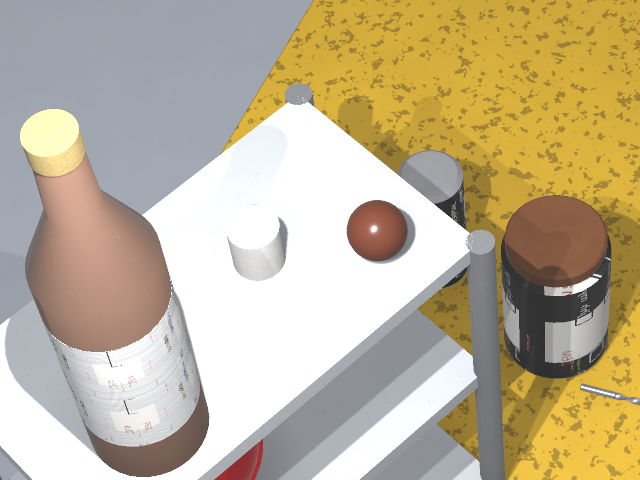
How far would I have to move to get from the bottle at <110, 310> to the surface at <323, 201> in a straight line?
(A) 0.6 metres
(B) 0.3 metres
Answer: B
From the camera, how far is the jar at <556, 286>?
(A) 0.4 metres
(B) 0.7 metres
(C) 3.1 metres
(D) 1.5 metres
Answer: D
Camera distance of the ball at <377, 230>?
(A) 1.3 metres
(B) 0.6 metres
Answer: A
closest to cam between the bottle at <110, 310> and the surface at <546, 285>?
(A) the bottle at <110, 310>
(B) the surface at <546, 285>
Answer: A
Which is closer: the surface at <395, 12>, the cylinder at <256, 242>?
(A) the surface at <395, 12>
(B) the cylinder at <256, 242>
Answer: B
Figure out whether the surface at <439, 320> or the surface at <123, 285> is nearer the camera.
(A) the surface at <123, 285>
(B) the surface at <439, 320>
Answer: A
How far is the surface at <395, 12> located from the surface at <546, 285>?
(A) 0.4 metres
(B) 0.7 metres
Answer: A
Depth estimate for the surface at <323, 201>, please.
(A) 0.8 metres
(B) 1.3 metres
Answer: B
